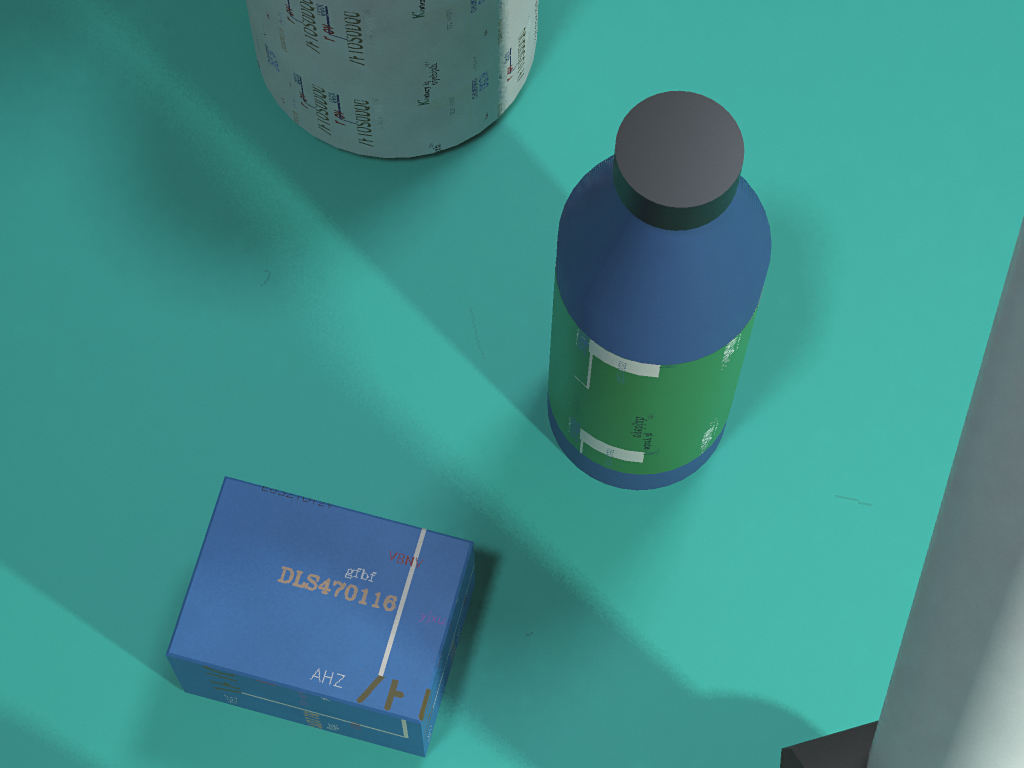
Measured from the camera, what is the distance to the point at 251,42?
30.19 inches

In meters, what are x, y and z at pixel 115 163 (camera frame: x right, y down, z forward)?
(-0.123, -0.068, 0.752)

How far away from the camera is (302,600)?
657 millimetres

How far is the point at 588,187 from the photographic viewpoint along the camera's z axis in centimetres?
60.2

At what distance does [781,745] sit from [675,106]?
8.31 inches

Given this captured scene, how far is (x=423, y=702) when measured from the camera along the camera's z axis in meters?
0.648

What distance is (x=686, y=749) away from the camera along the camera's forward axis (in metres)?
0.689

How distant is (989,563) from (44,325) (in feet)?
1.384

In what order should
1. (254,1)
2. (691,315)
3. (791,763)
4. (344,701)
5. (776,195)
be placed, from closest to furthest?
(791,763)
(691,315)
(344,701)
(254,1)
(776,195)

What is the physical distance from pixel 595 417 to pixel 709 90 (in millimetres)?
143

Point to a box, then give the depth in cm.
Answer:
[323,616], 65.6 cm

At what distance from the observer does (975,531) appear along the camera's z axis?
0.370m

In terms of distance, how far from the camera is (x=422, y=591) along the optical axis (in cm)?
65.9

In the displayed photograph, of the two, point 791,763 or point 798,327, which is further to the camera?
point 798,327

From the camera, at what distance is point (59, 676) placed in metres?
0.695

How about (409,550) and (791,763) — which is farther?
(409,550)

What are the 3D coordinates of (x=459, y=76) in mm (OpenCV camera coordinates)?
(-15, -89, 708)

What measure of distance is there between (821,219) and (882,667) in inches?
5.56
